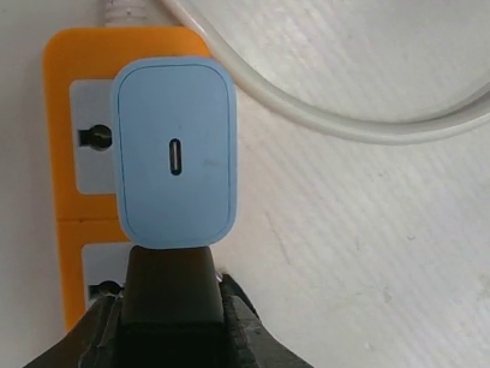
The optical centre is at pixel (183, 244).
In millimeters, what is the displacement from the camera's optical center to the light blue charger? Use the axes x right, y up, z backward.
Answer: -2, 32, -110
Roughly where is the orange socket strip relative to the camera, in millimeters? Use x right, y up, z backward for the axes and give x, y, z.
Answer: -27, 54, -147
